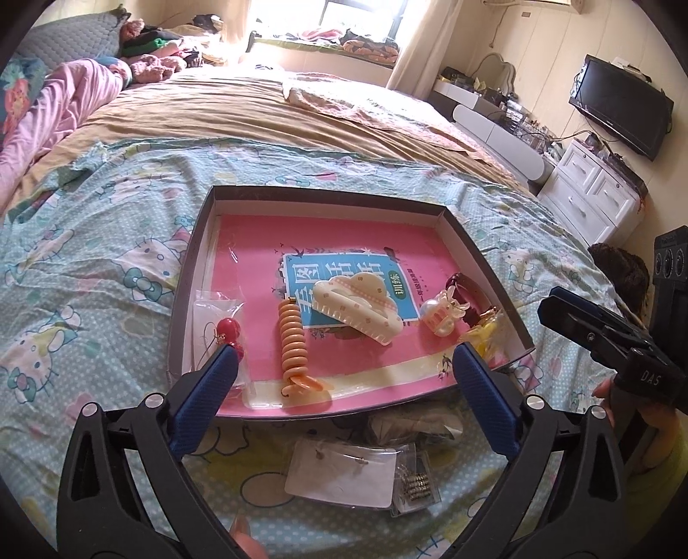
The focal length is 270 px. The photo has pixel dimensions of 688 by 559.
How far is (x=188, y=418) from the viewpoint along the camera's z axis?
64 mm

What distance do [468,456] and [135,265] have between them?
1.080 ft

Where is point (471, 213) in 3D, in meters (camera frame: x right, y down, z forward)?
(0.227, -0.107, 0.425)

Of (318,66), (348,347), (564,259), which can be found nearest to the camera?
(348,347)

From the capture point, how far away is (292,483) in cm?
12.0

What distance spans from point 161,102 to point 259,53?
2072 millimetres

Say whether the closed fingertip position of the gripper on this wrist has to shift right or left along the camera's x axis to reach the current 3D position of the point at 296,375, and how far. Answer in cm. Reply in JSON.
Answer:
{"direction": "left", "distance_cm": 3.1}

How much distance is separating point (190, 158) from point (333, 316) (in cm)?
34.0

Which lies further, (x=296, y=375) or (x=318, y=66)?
(x=318, y=66)

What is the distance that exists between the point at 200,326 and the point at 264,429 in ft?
0.278

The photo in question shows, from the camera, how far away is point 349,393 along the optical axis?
17.8cm

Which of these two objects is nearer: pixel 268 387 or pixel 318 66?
pixel 268 387

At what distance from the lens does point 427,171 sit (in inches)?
19.23

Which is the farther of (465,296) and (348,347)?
(465,296)

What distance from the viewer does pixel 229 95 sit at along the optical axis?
656 mm

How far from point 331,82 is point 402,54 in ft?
4.946

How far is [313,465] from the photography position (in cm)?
12.9

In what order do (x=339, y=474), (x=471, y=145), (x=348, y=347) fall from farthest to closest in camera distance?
(x=471, y=145)
(x=348, y=347)
(x=339, y=474)

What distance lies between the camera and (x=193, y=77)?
2.794 ft

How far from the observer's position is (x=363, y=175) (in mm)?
415

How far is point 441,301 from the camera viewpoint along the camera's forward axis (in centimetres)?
22.8

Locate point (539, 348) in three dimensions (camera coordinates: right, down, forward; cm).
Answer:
(24.3, 9.1, 25.3)

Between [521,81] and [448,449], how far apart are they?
8.733 feet

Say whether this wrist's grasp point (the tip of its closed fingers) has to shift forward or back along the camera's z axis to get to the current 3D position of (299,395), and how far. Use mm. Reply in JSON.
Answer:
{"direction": "forward", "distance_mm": 37}

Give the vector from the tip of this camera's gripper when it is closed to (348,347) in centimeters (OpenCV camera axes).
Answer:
(0.4, 2.3, 7.4)

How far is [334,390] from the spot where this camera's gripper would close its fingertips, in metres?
0.067

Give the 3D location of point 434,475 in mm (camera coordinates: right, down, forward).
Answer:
(67, 147, 143)
